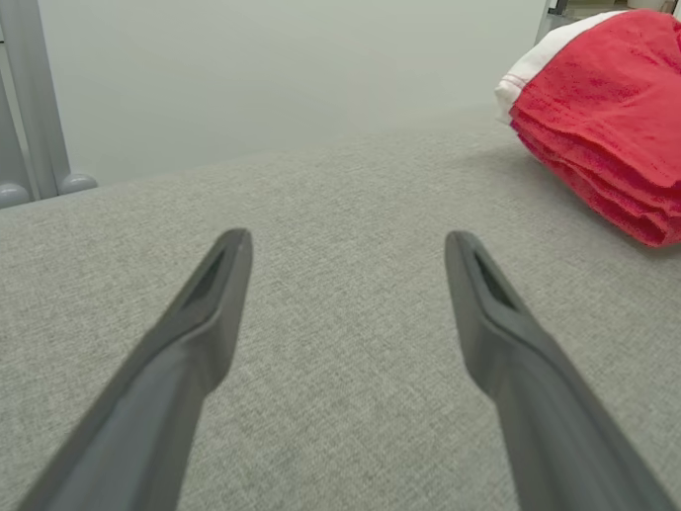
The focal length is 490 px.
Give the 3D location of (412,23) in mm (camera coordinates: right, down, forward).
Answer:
(120, -386, 778)

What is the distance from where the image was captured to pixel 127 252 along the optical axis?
233 millimetres

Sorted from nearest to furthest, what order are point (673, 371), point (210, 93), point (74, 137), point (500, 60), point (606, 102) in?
point (673, 371), point (606, 102), point (74, 137), point (210, 93), point (500, 60)

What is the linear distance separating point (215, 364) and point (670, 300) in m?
0.245

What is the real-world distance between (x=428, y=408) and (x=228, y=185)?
0.197m

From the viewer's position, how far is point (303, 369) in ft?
0.596

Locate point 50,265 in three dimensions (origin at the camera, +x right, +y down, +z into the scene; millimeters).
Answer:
(-135, 5, 222)

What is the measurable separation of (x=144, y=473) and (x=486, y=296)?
0.061 metres

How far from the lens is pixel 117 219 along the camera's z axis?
0.262 metres

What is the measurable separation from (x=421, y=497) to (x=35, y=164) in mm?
565

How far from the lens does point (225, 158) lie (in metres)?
0.682

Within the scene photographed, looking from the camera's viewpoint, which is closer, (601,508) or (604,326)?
(601,508)

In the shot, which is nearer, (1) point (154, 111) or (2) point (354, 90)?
(1) point (154, 111)

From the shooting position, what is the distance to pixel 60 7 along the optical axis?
0.467 m

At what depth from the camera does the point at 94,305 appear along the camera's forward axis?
200 millimetres

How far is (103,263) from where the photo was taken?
0.225 meters

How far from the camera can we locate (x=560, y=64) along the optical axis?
1.118 ft

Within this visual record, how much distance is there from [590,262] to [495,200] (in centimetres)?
7.3

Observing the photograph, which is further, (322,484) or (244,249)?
(322,484)

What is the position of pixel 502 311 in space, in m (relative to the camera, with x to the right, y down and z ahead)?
(0.028, 0.010, 0.086)

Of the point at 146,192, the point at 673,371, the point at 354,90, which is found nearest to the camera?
the point at 673,371

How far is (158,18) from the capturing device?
20.88 inches

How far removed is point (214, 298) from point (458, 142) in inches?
14.03
